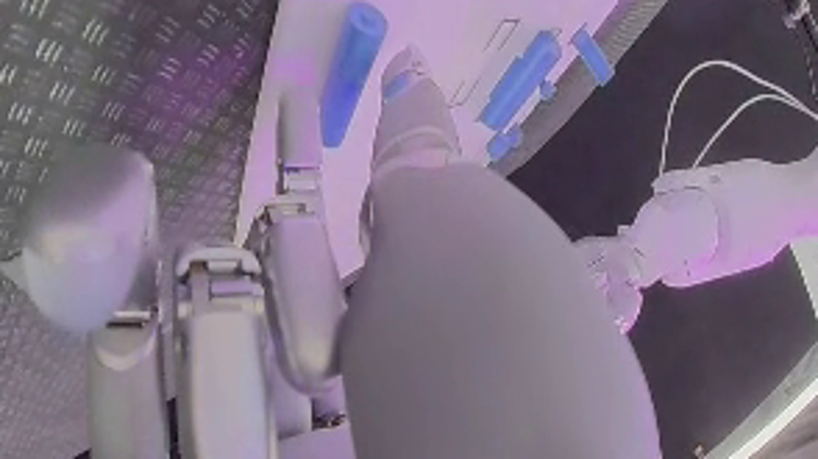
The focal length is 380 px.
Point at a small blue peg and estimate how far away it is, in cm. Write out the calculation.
Position in the image: (354, 73)
Edge pixels: (331, 149), (369, 6)
Size in the image = √((369 - 331)² + (149 - 6)²) = 148 px
True size ≈ 5.0 cm
Distance from the camera = focal length · true size / size in the image = 380 · 5.0 / 148 = 12.8 cm
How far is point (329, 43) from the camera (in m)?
0.13
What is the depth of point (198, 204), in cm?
15.8
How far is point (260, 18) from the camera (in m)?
0.11
